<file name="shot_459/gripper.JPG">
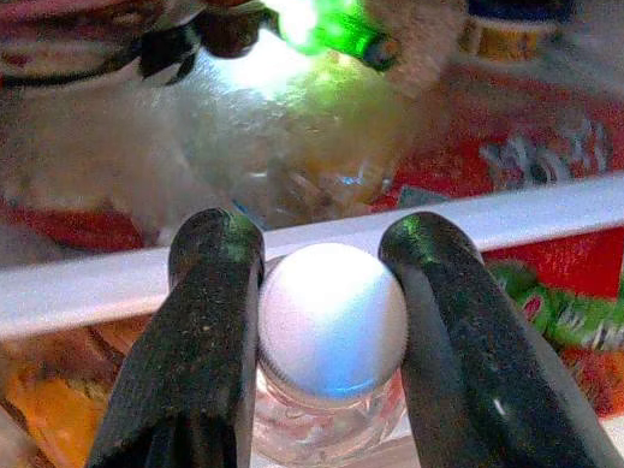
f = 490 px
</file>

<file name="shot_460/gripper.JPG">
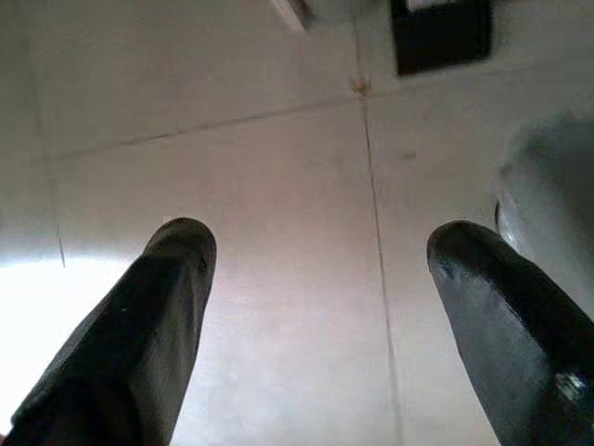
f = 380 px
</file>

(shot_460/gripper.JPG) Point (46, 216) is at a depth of 84.3cm.
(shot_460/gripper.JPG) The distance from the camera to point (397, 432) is 65.1cm.
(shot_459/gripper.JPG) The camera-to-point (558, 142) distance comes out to 42.9cm.
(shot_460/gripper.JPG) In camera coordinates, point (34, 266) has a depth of 85.9cm.
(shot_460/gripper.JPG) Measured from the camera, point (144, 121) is 79.6cm away.
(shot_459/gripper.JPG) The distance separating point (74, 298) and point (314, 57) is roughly 36.4cm.
